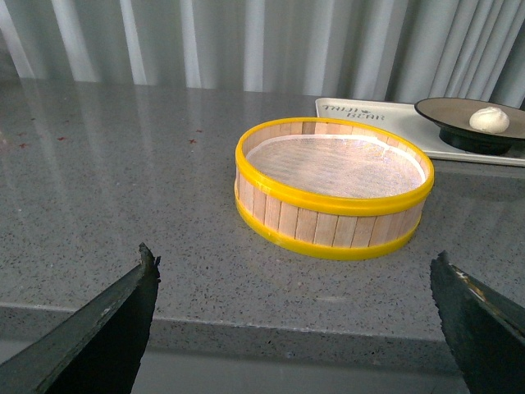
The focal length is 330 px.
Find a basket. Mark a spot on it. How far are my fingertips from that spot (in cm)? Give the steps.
Where the fingertips would meet: at (290, 271), depth ≈ 10.2 cm
Basket: at (334, 189), depth ≈ 36.8 cm
Forward = object depth − fingertip depth = 36.8 − 10.2 = 26.6 cm
Right of the fingertips ≈ 7.2 cm
Down from the fingertips ≈ -3.6 cm
Total distance = √(forward² + right² + down²) = √(26.6² + 7.2² + (-3.6)²) = 27.8 cm
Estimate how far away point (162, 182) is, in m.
0.421
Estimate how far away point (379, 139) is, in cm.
43.6
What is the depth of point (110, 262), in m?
0.297
